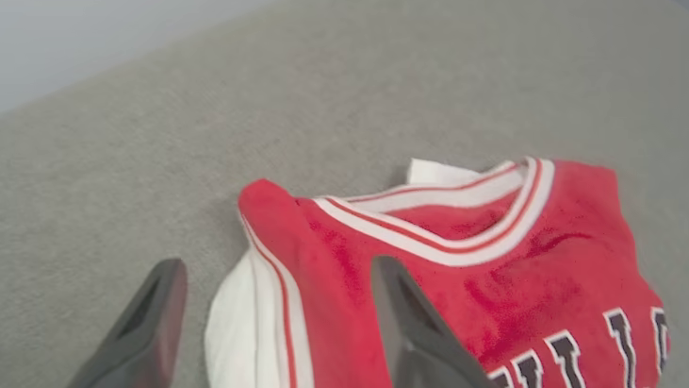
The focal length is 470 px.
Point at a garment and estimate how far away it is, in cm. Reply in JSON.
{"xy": [510, 241], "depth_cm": 25.8}
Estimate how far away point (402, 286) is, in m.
0.093
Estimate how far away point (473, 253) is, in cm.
24.7
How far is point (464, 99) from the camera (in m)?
0.355
